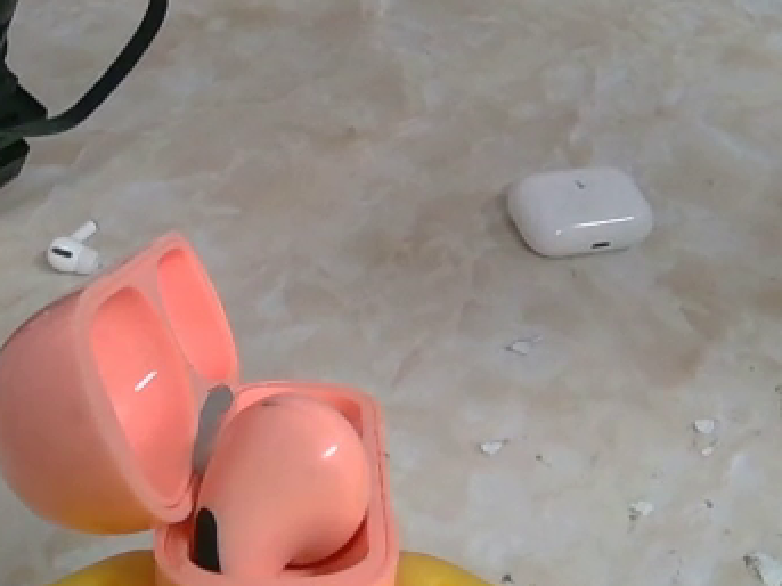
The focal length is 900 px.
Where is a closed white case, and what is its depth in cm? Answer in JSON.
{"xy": [577, 210], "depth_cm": 39.0}
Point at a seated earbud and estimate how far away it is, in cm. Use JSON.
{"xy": [297, 475], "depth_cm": 7.6}
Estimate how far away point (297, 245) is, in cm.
40.3
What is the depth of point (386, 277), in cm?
38.9
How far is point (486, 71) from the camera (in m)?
0.50
